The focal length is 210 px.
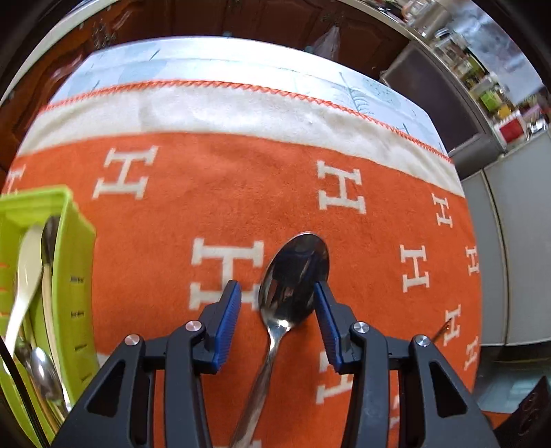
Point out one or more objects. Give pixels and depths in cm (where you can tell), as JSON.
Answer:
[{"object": "orange blanket", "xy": [193, 207], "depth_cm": 13.2}, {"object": "white spoon", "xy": [24, 276]}, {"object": "steel spoon", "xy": [293, 276], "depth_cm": 11.6}, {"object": "lime green utensil tray", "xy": [74, 262]}]

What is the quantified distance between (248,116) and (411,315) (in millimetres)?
233

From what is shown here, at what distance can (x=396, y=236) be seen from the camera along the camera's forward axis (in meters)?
0.174

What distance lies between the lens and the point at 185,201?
0.430ft

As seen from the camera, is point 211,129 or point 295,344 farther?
point 211,129

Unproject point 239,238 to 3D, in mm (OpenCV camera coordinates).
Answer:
(-22, 3, 135)

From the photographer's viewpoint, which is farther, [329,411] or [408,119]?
[408,119]

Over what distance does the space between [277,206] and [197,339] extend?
0.103 metres

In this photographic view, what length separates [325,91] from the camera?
0.691ft

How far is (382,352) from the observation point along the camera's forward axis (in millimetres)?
61

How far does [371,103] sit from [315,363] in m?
0.314

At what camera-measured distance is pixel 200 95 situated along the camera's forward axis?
158 millimetres

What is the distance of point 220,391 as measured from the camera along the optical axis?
0.105m

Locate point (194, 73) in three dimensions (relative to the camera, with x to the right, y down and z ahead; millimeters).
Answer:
(-85, -171, 167)

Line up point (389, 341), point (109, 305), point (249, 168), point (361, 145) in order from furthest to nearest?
1. point (361, 145)
2. point (249, 168)
3. point (109, 305)
4. point (389, 341)

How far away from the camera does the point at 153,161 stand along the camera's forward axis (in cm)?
13.1

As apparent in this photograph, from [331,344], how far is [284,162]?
0.433 feet

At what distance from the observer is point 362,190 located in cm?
17.5
